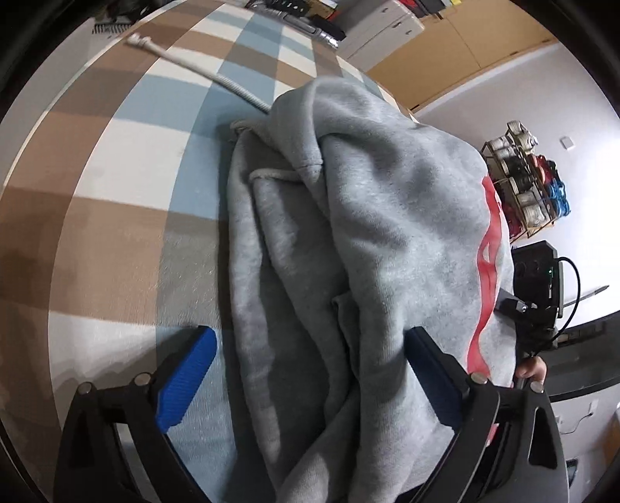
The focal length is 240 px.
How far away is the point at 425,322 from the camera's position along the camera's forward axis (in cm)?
10.0

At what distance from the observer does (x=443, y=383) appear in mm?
66

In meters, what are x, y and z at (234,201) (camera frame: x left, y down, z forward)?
(0.039, -0.033, 0.116)

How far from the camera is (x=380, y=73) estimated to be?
4.345 ft

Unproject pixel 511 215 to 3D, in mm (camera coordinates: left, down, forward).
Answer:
(-1038, -249, 879)

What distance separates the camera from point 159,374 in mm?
61

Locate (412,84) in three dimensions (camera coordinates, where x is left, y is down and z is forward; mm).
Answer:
(-831, -1447, 1384)

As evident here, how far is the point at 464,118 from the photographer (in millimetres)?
1323

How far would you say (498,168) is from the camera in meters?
0.968

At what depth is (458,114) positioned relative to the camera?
1.362 metres

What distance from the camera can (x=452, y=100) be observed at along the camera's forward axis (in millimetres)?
1392

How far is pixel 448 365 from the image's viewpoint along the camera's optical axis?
0.070 metres
